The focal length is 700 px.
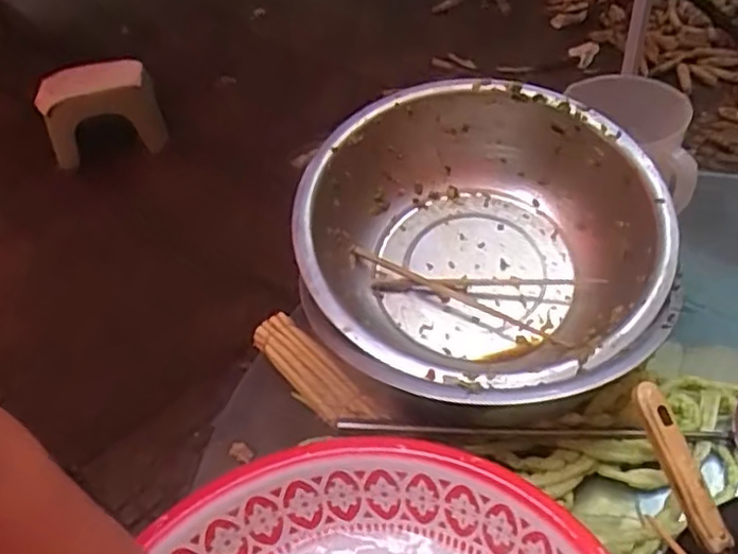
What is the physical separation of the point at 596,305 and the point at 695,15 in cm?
168.8

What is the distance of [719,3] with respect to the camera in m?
2.059

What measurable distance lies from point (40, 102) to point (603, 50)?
158.7 centimetres

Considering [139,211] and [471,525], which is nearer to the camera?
[471,525]

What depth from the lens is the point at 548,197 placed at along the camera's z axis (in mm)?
759

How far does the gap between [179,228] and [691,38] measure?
1.654 meters

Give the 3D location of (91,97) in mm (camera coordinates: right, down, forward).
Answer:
(-720, -468, 1870)

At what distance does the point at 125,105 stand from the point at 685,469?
1.746m

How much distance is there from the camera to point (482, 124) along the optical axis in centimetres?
76.2

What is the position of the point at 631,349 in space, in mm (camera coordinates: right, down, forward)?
(217, 60, 569)

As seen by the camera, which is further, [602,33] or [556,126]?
[602,33]

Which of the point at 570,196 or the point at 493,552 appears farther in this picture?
the point at 570,196

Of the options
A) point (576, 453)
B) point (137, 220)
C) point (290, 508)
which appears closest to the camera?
point (290, 508)

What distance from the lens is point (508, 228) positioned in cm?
76.1

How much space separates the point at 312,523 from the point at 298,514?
0.057ft

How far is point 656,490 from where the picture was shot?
61.2 centimetres

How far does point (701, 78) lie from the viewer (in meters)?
1.919

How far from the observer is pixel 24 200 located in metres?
2.332

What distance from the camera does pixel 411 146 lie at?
0.768m

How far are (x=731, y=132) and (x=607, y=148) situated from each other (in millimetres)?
1238

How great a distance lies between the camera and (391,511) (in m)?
0.557

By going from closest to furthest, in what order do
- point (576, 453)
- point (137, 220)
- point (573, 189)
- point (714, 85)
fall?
point (576, 453), point (573, 189), point (714, 85), point (137, 220)

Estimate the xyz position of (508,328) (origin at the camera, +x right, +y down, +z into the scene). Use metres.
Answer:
(0.139, 0.051, 0.692)
